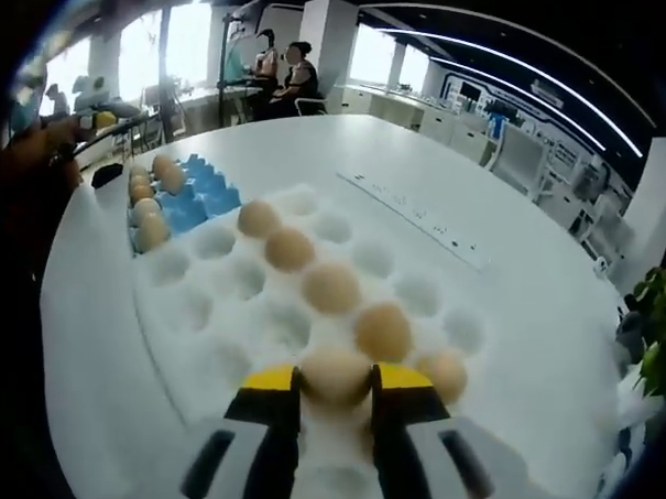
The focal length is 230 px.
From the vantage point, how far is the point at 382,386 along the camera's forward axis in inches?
3.19

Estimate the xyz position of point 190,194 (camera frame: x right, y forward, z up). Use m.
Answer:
(-0.183, 0.253, 0.072)

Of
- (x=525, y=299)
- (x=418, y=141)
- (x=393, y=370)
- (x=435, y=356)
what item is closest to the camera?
(x=393, y=370)

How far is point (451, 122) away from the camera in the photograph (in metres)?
1.941

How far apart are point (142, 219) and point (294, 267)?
0.189 metres

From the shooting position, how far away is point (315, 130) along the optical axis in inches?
23.97

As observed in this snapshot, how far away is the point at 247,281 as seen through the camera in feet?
0.575

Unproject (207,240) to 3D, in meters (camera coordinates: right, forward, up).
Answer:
(-0.121, 0.200, 0.009)

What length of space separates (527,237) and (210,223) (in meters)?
0.573

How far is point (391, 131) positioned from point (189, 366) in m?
0.871

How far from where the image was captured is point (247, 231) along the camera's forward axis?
0.210 metres

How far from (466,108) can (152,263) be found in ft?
19.936

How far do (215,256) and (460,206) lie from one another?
0.417 metres

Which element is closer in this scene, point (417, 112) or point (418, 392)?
point (418, 392)

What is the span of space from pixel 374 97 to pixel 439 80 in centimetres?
516.2

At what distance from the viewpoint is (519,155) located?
1.184 metres

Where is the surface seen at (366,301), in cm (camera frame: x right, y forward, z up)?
(2.4, 16.7, -3.8)

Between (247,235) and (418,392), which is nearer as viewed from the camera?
(418,392)

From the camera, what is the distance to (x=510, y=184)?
1.335m

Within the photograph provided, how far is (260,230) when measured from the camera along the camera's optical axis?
209mm

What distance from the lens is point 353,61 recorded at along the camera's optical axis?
3956mm

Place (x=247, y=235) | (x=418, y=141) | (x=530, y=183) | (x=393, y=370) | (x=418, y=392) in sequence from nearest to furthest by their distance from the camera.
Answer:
(x=418, y=392)
(x=393, y=370)
(x=247, y=235)
(x=418, y=141)
(x=530, y=183)

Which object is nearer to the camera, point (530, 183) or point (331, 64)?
point (530, 183)
